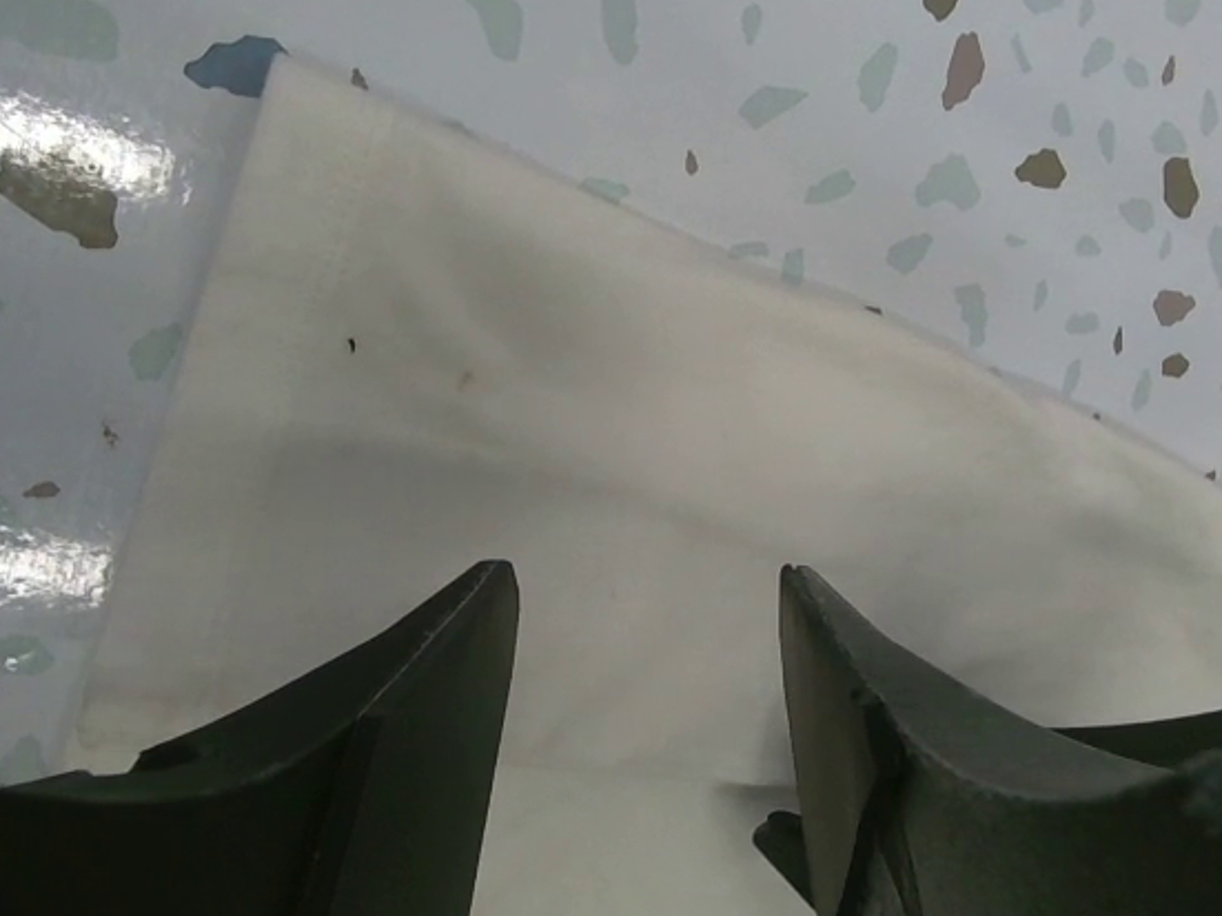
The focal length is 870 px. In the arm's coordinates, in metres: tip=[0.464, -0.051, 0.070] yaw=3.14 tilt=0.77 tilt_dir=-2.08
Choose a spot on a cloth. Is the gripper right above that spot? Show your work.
Cloth: pixel (453, 362)
Where the gripper would land: (549, 501)
Gap right in the picture ~ -0.020 m
Gap up in the picture ~ 0.032 m
Picture right, in the arm's axes = (cos(yaw), sin(yaw)) = (cos(3.14), sin(3.14)) = (-1.000, 0.002)
Picture up, in the arm's axes = (-sin(yaw), cos(yaw)) = (-0.002, -1.000)
Move = gap right * picture right + gap up * picture up = -0.020 * (-1.000, 0.002) + 0.032 * (-0.002, -1.000) = (0.020, -0.032) m
New position = tip + move = (0.464, -0.051) + (0.020, -0.032) = (0.484, -0.083) m
Distance to move = sqrt(0.020**2 + (-0.032)**2) = 0.038 m
Lined up (within 0.02 m)? 0.038 >= 0.02, so no
